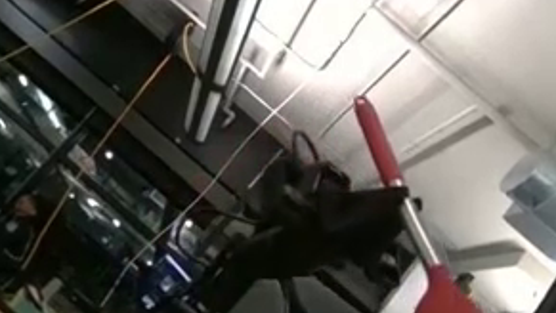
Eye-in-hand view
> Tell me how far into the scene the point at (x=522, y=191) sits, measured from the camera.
3347 millimeters
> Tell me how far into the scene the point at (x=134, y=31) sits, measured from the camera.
5342 millimeters
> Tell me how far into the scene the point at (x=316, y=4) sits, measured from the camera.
3795 millimeters
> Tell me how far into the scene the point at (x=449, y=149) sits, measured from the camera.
4179 millimeters
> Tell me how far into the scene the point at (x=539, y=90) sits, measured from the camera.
3248 millimeters
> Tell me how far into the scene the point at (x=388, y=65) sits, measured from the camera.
3867 millimeters
